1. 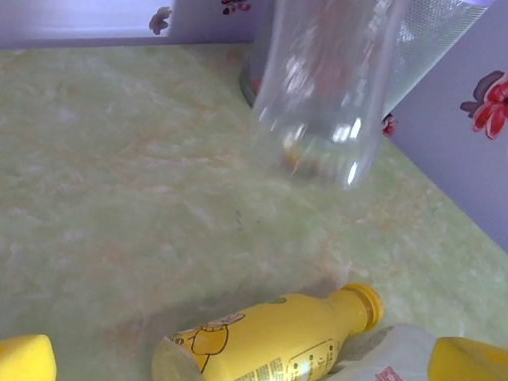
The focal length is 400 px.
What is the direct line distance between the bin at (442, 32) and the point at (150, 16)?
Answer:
~372mm
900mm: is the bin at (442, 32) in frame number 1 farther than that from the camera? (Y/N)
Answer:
N
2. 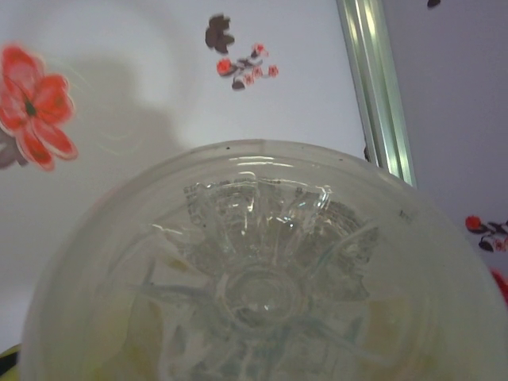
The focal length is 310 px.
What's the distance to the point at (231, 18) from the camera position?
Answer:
~339mm
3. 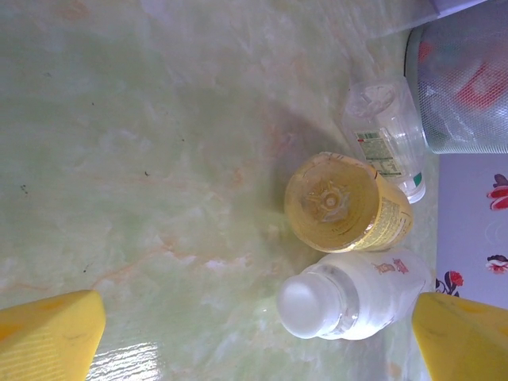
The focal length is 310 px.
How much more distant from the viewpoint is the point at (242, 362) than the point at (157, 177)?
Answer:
~47mm
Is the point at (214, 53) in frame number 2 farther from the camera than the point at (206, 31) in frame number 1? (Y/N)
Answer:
N
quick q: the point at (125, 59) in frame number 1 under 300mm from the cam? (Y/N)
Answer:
N
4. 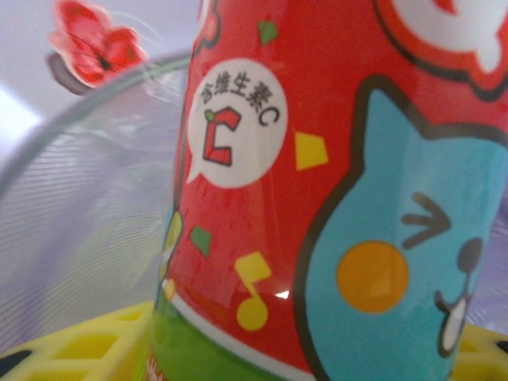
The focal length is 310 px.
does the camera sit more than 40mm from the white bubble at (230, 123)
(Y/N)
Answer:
Y
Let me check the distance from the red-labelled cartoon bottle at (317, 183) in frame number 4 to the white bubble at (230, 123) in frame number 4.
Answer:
~19mm
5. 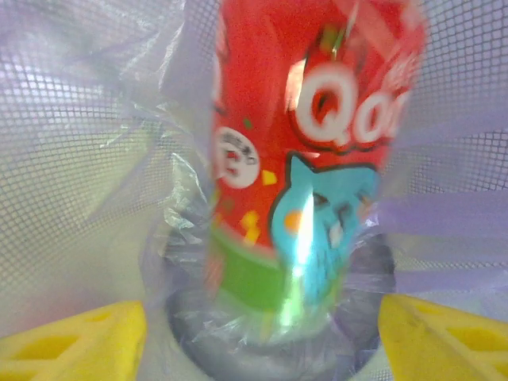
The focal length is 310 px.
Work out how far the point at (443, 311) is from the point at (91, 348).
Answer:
~83mm
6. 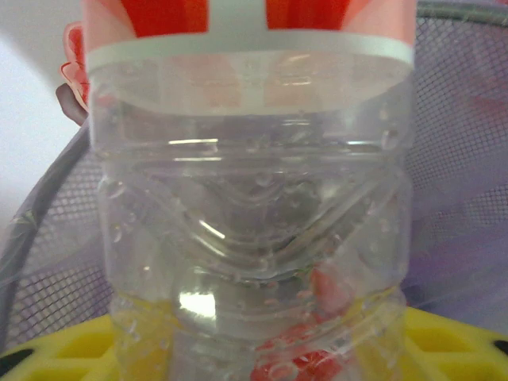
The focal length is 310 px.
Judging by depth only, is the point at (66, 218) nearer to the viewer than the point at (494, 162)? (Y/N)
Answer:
Y
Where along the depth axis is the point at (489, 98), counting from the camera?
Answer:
~167mm
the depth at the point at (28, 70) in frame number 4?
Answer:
~273mm
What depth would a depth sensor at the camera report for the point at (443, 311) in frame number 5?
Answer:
~76mm
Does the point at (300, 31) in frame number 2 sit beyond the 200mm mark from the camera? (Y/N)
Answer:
Y
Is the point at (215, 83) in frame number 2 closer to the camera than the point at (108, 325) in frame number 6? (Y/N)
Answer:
N
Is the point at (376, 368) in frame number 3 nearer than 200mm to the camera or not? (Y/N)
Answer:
N
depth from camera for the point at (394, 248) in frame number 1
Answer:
~477mm
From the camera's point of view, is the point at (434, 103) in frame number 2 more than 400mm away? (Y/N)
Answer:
N
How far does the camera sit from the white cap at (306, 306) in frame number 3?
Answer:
~198mm
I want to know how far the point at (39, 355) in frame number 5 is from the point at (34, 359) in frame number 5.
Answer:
~3mm
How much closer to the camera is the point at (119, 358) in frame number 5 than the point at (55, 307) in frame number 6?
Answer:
33mm
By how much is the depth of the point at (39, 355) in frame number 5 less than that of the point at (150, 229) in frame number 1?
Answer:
285mm
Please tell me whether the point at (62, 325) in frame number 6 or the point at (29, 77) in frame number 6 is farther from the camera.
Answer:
The point at (29, 77) in frame number 6
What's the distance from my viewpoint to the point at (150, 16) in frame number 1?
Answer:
~551mm
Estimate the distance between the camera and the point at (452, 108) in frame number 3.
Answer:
~451mm
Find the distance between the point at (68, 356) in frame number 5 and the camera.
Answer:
~62mm
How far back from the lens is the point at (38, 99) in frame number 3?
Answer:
~125mm
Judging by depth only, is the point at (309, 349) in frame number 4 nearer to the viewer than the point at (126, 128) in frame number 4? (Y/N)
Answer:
Y
